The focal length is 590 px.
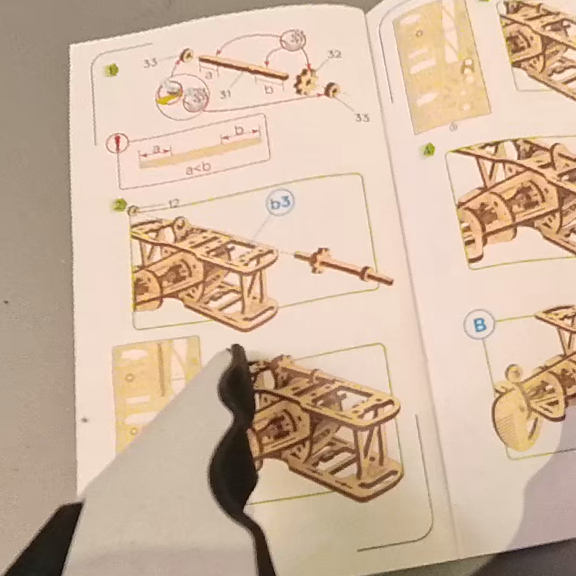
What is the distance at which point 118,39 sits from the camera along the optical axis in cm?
21.8

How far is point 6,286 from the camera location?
0.19 metres

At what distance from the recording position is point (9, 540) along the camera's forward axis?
154mm

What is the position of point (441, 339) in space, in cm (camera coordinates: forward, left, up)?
(15.0, -4.1, -1.3)

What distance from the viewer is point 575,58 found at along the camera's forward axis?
177 millimetres

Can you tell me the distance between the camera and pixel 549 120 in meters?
0.17

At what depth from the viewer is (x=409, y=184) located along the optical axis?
170 millimetres

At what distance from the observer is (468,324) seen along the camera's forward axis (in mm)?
150

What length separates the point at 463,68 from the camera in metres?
0.18

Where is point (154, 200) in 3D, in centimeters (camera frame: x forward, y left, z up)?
(18.8, 3.3, 2.2)

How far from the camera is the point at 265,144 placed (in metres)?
0.19
